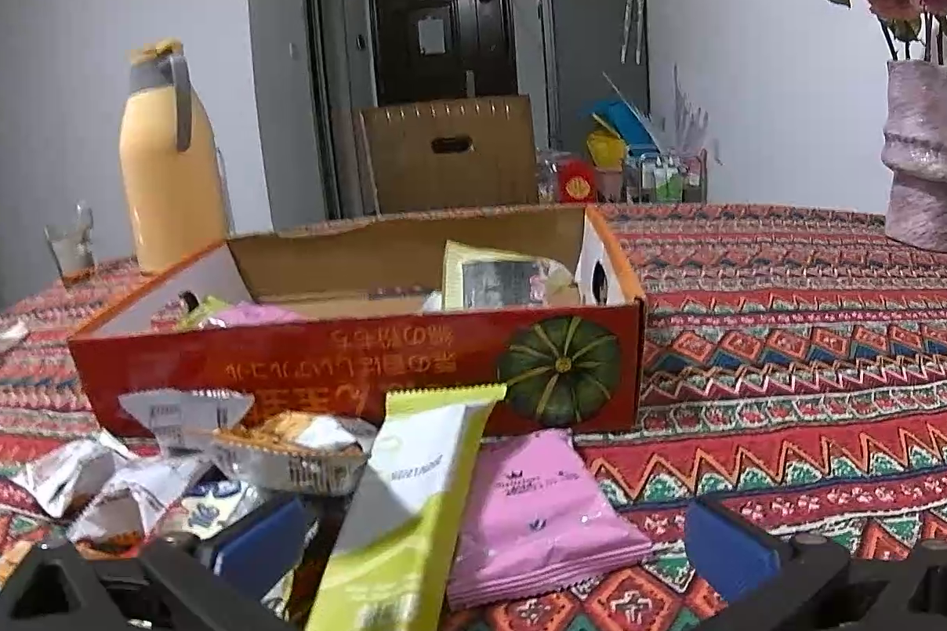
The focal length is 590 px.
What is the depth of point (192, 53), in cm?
237.5
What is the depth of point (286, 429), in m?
0.248
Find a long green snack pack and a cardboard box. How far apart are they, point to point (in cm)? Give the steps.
Long green snack pack: at (383, 585), depth ≈ 16.6 cm
Cardboard box: at (571, 359), depth ≈ 26.8 cm
Gap in the image plane ≈ 9.7 cm
Depth gap = 26.8 - 16.6 = 10.2 cm
Straight-line distance = sqrt(gap in the image plane^2 + depth gap^2) = sqrt(9.7^2 + 10.2^2) = 14.1 cm
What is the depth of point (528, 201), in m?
1.319
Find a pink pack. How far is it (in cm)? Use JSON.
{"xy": [540, 529], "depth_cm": 20.5}
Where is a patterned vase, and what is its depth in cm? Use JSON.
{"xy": [927, 129], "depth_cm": 51.1}
